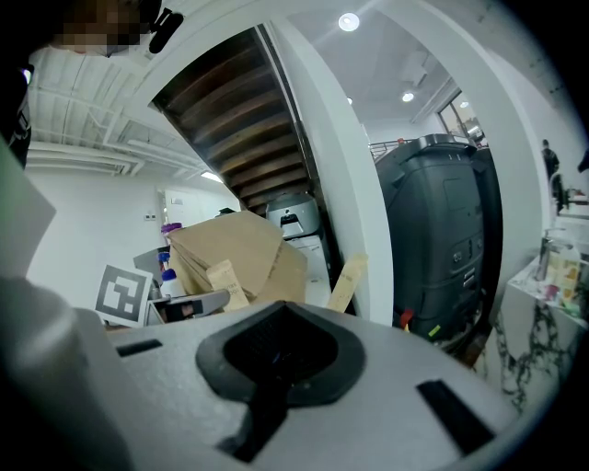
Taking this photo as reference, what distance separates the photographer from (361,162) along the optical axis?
395mm

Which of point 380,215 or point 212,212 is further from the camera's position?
point 212,212

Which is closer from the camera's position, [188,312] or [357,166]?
[188,312]

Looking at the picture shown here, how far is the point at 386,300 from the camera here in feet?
1.394

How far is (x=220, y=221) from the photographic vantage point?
460 millimetres

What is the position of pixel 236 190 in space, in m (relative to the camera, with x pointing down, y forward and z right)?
(-0.731, 2.163, -0.851)

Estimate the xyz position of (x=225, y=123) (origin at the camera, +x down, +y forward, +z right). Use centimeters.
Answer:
(-121.7, 119.9, -69.2)

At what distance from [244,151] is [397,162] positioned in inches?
69.28

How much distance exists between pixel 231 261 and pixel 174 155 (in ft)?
8.076

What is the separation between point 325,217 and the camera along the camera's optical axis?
2.164 meters

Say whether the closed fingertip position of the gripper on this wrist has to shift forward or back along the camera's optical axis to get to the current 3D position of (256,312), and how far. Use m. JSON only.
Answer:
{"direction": "back", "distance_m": 0.019}

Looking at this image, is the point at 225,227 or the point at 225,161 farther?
the point at 225,161

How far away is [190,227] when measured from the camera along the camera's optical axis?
0.333m

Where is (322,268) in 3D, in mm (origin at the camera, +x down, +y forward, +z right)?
(215, 875, 220)

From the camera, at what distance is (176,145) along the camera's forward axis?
1.619 metres

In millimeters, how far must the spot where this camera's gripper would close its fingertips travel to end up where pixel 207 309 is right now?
141

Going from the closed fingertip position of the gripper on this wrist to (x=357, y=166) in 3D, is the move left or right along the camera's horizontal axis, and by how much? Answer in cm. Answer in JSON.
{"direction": "right", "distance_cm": 23.2}

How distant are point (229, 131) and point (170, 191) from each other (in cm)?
175.2

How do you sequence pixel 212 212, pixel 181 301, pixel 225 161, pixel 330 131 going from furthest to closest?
pixel 212 212
pixel 225 161
pixel 330 131
pixel 181 301

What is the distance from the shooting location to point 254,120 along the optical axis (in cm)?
128.7

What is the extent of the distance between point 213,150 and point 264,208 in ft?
4.096

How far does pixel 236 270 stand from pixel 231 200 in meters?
4.005

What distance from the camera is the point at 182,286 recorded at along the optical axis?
0.958ft

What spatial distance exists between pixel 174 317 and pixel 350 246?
78.1 cm

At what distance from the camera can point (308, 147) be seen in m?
1.942

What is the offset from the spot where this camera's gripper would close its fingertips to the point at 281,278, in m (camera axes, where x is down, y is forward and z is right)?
(0.090, 0.340, -0.018)

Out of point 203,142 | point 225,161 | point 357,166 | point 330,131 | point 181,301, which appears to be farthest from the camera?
point 225,161
